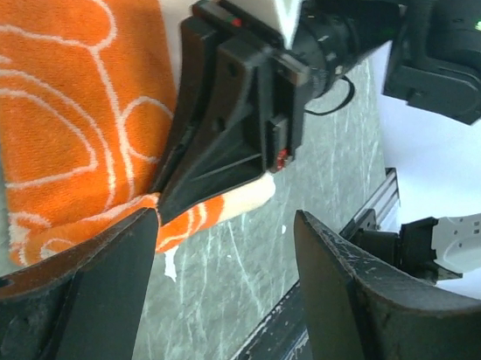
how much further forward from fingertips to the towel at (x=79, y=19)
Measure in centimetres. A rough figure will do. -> 12 cm
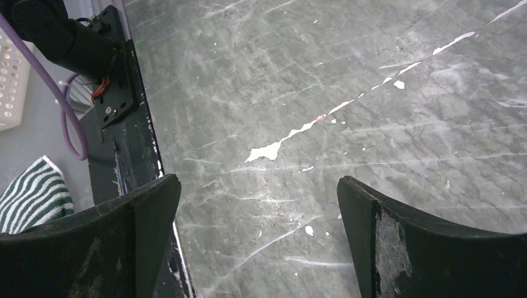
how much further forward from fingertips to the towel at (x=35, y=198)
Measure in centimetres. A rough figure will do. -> 9 cm
